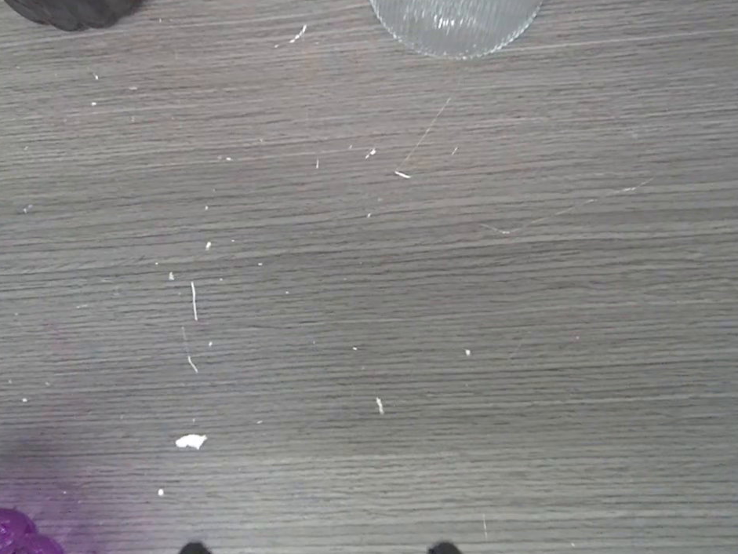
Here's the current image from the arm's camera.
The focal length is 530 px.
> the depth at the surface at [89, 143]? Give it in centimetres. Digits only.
25.2
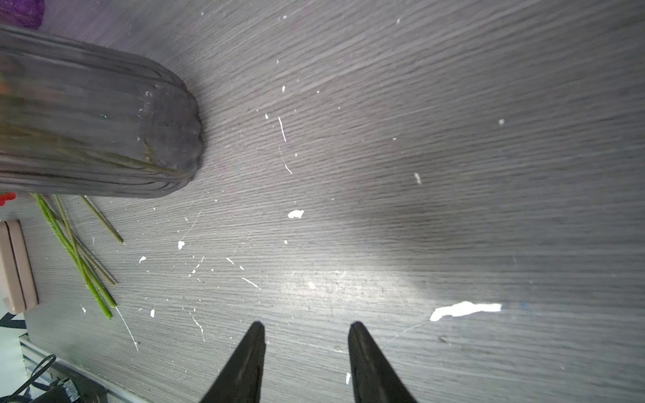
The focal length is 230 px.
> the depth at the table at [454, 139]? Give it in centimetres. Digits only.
11.6
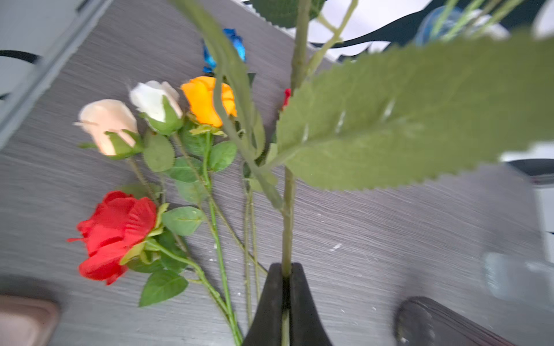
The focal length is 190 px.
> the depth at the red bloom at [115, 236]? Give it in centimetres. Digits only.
18.0
